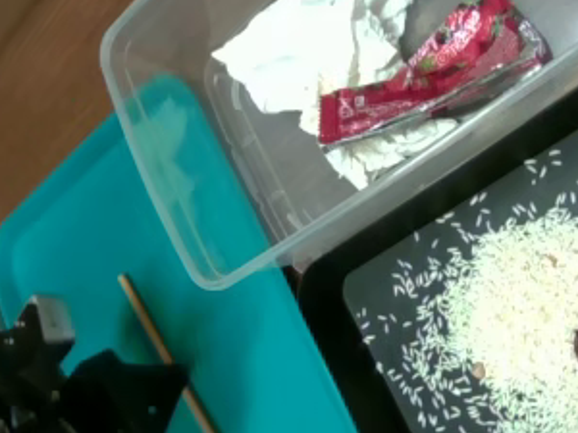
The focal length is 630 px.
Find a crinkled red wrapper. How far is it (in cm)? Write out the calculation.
Location: (486, 47)
Opposite edges: (338, 145), (524, 17)
Span in pixels = √((524 − 338)² + (145 − 17)²) = 226 px
Real span ≈ 12.4 cm
Distance from the camera = focal length × real span / span in pixels = 630 × 12.4 / 226 = 34.6 cm
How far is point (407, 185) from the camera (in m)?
0.345
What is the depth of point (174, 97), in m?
0.461
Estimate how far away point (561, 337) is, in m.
0.345
